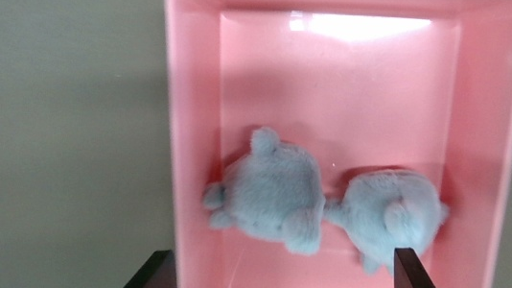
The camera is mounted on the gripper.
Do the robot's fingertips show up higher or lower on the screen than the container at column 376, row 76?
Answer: Lower
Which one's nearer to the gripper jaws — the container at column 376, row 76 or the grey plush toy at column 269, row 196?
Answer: The grey plush toy
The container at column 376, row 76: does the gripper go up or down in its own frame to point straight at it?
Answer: Up
